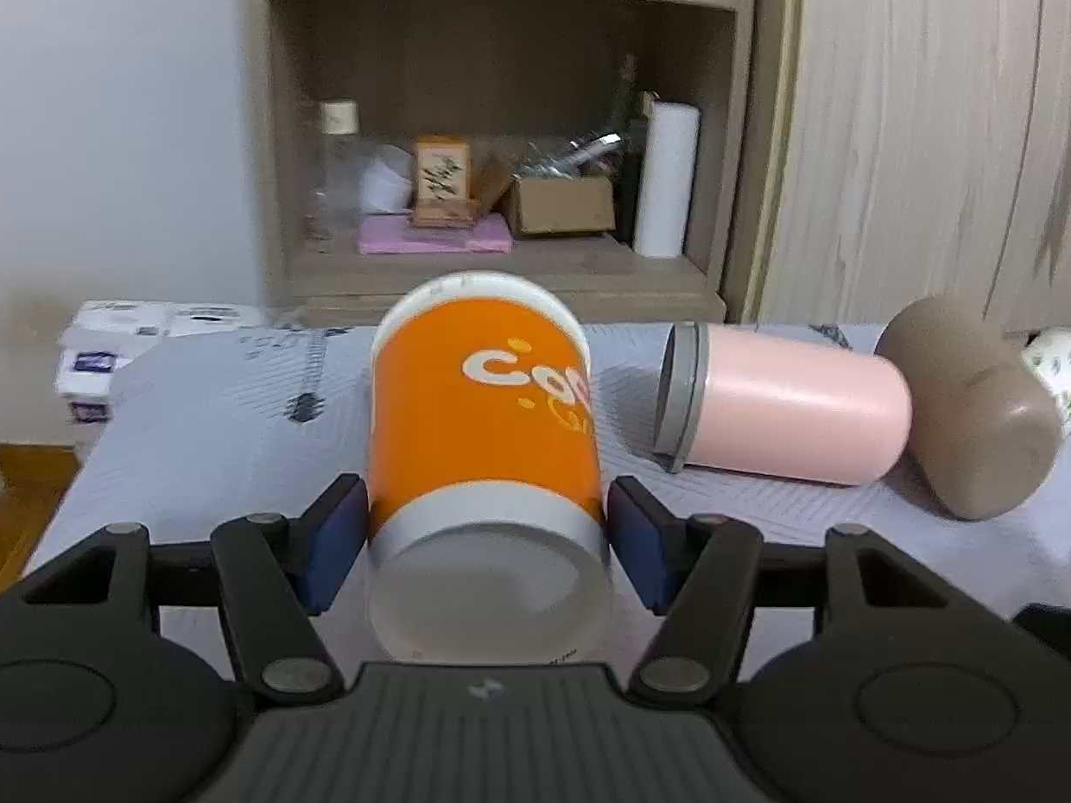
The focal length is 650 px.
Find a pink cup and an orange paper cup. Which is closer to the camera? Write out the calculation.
Pink cup: at (744, 399), depth: about 24.0 cm
Orange paper cup: at (484, 527), depth: about 12.3 cm
Comparison: 12.3 < 24.0
Closer to the camera: orange paper cup
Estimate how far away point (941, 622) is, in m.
0.058
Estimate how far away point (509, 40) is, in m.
0.792
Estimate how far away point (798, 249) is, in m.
0.601
